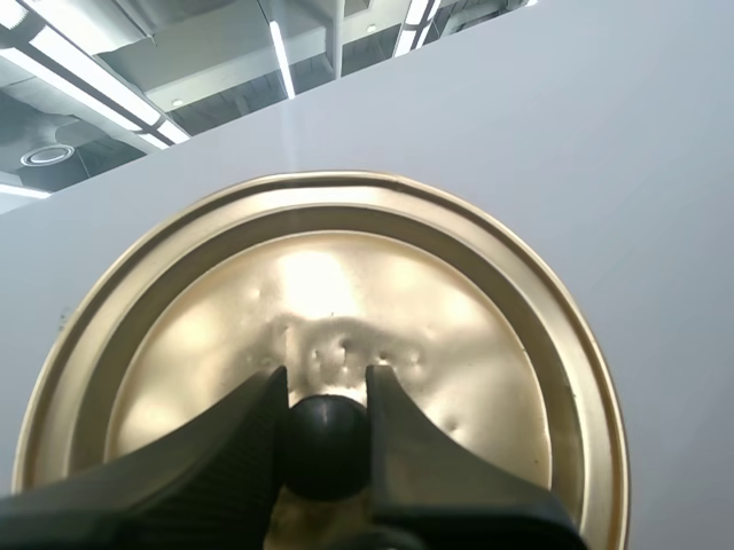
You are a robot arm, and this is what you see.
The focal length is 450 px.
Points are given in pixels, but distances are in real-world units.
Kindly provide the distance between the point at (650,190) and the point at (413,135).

approximately 0.188 meters

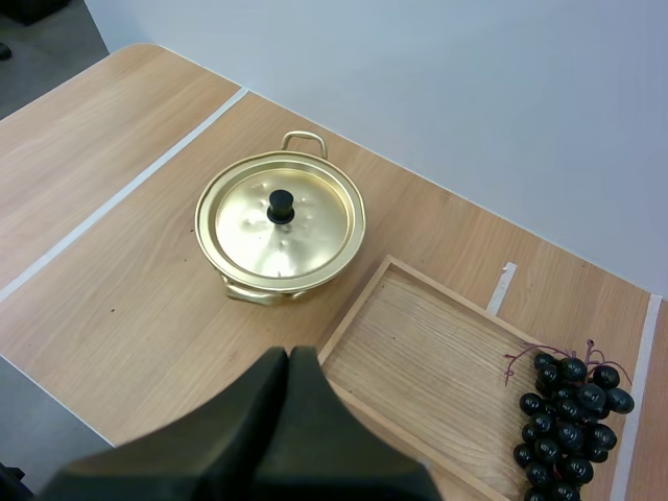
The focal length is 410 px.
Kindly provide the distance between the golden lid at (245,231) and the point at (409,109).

approximately 0.242 meters

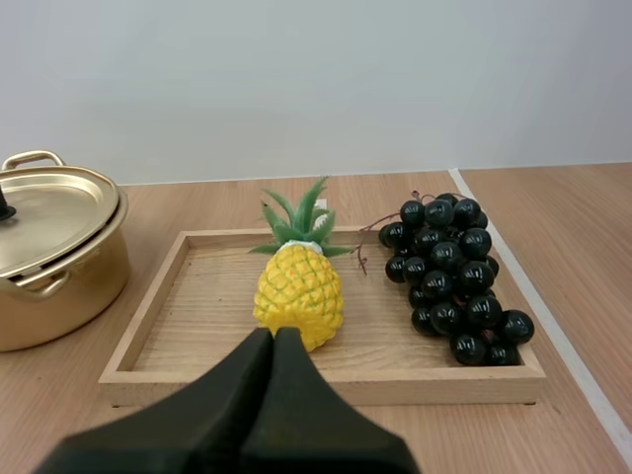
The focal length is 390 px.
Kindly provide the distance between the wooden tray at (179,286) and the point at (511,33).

approximately 0.404 meters

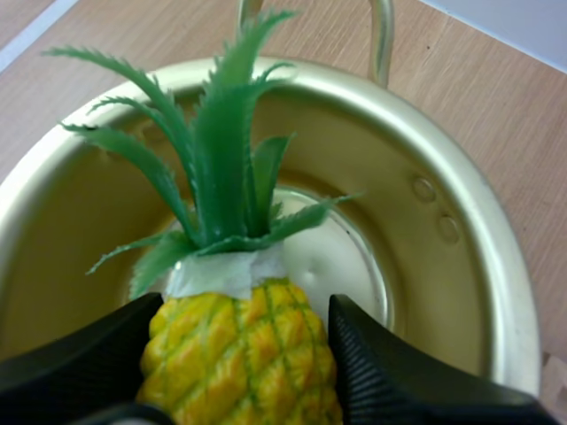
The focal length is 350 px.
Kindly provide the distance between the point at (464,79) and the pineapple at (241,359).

approximately 0.193 meters

